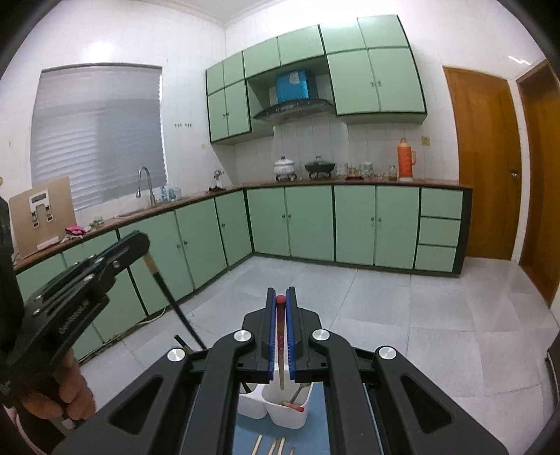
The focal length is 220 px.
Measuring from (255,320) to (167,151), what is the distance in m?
2.286

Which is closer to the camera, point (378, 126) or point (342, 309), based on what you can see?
point (342, 309)

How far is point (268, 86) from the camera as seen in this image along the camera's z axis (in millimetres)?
2075

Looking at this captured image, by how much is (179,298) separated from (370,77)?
2.365 m

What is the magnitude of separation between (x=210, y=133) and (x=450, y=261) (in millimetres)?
2837

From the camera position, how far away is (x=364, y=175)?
163.5 cm

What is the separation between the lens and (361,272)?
1.755 metres

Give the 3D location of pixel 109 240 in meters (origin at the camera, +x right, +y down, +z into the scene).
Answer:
(-1.072, 0.010, 1.034)

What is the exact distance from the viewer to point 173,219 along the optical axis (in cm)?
145.6

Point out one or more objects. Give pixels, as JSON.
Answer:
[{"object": "blue mat", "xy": [315, 434]}, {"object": "red cap", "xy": [281, 300]}]

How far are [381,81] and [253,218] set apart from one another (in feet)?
5.962

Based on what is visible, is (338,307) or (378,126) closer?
(338,307)

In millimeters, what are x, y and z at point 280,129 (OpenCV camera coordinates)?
(10, -1279, 2297)

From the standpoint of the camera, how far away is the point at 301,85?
5.641ft

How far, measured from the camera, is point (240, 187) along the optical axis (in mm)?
2199

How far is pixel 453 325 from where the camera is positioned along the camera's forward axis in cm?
92.5

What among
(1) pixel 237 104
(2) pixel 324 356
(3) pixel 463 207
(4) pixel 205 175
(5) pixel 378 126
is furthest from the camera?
(4) pixel 205 175

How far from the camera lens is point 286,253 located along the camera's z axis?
2.165m
